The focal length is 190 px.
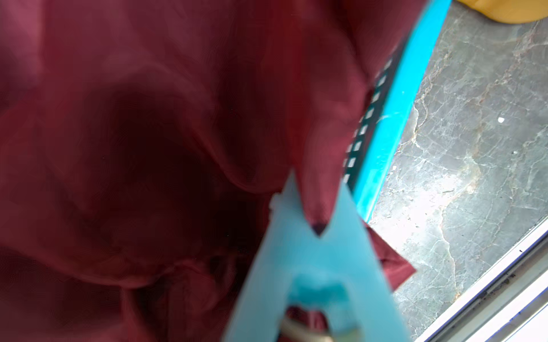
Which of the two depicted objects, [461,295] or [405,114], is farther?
[461,295]

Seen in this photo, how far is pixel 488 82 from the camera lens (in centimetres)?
18.5

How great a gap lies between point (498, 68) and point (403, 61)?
17.2 centimetres

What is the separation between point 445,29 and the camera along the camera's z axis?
7.66 inches

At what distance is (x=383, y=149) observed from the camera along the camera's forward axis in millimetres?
104

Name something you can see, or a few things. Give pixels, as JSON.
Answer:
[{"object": "teal clothespin", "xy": [314, 266]}]

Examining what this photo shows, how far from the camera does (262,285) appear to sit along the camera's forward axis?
2.57 inches

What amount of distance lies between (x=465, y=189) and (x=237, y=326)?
23.5cm

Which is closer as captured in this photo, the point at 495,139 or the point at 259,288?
the point at 259,288

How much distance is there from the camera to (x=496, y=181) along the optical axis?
0.180 m

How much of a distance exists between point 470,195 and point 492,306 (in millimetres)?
100

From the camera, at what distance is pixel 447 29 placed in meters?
0.194

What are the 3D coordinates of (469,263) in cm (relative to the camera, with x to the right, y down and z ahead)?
(18.7, 8.3, 18.1)

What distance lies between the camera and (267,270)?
0.067 m

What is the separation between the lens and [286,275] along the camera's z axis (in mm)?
65

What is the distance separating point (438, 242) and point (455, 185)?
0.176 ft

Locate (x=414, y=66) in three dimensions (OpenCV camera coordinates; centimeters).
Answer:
(7.6, -5.2, 10.2)

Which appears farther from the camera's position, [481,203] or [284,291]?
[481,203]
